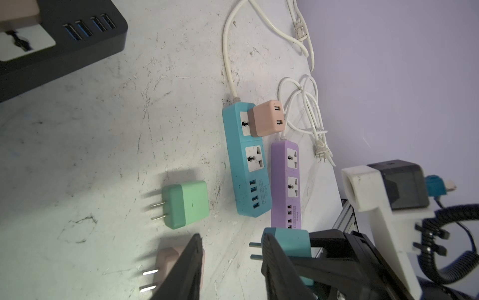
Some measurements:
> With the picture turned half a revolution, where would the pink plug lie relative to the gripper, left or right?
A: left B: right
A
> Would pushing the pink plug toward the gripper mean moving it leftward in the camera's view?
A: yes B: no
A
